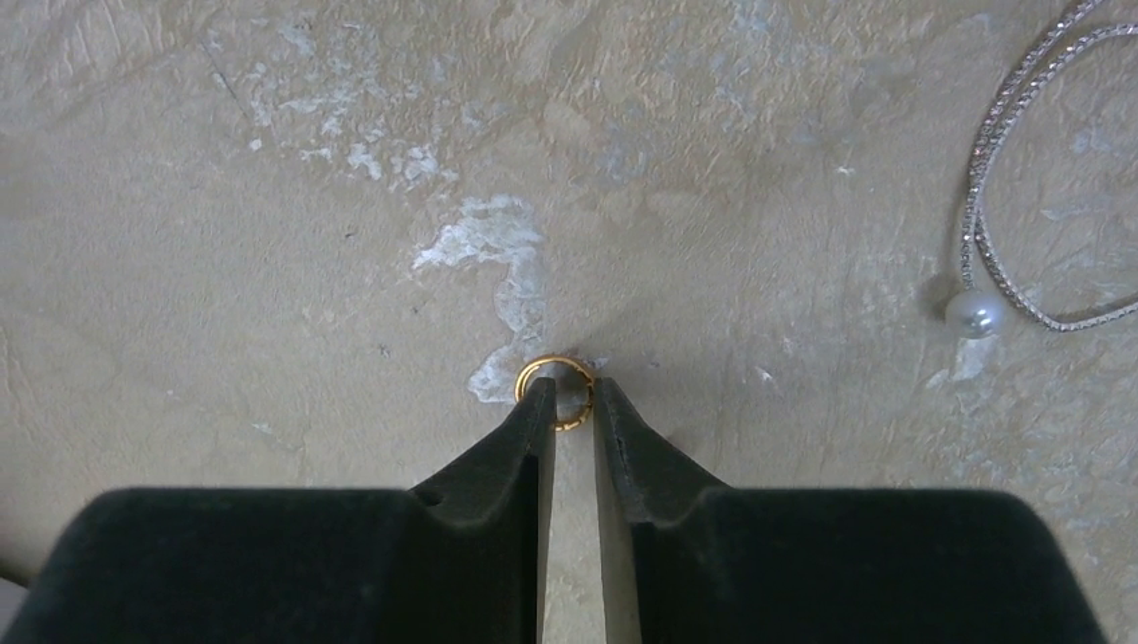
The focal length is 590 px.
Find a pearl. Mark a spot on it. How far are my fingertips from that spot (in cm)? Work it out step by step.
Where the fingertips would meet: at (573, 391), depth ≈ 15.0 cm
Pearl: at (973, 314), depth ≈ 13.2 cm
Ahead = object depth - fingertip depth = 13.2 - 15.0 = -1.8 cm
Right of the fingertips ≈ 9.1 cm
Down from the fingertips ≈ -1.9 cm
Total distance = sqrt(ahead^2 + right^2 + down^2) = sqrt((-1.8)^2 + 9.1^2 + (-1.9)^2) = 9.5 cm
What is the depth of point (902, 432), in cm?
15.2
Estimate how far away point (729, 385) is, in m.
0.152
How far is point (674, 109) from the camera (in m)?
0.134
